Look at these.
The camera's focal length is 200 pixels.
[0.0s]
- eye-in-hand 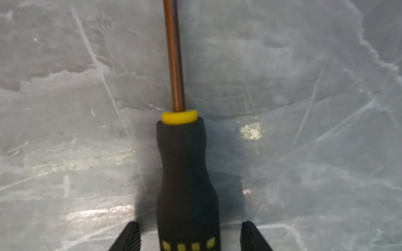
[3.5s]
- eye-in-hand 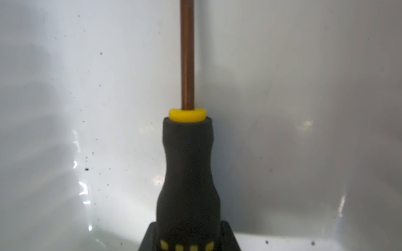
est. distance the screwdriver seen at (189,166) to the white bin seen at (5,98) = 0.076 metres.
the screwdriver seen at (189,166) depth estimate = 0.070 metres.
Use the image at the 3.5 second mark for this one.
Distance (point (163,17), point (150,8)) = 0.006 metres.
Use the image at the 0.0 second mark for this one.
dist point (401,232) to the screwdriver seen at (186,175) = 0.120 metres.
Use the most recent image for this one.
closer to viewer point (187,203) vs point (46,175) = Point (187,203).
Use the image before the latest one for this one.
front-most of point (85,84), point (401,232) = Point (85,84).
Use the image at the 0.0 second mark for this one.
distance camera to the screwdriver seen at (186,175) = 0.075 metres.
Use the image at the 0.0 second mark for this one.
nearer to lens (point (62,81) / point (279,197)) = Point (62,81).
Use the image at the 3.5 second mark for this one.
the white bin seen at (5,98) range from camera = 0.077 metres.
